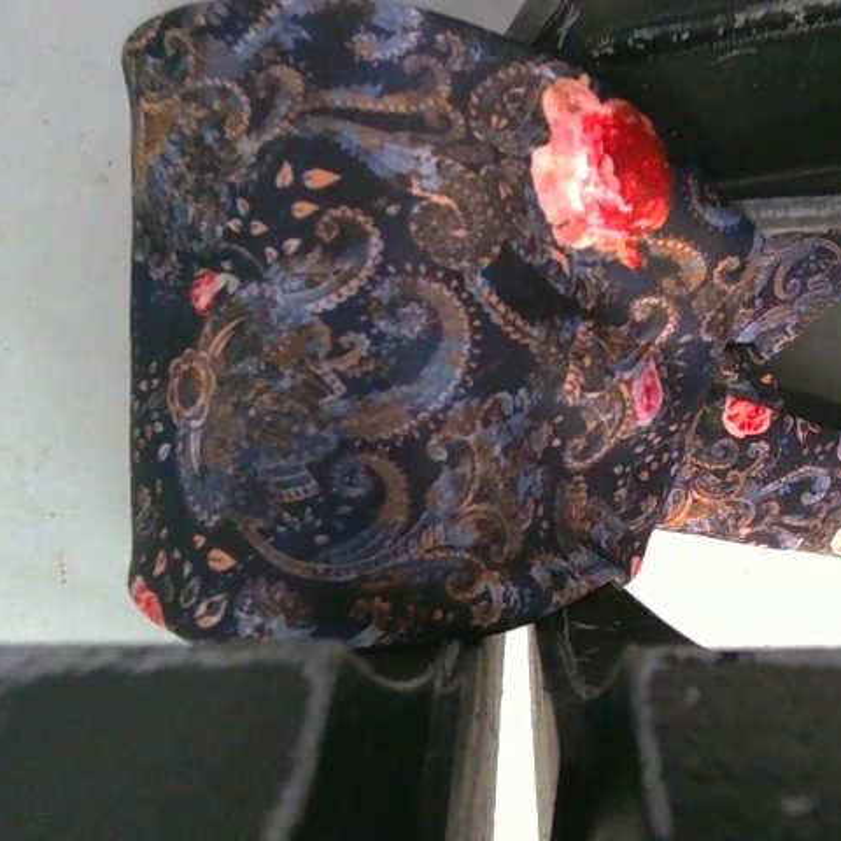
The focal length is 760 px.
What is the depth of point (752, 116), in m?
0.09
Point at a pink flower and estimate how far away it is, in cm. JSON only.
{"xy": [600, 170], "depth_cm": 8.3}
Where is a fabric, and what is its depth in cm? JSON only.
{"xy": [456, 281], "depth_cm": 7.7}
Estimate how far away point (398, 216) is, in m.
0.07
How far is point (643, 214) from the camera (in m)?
0.09
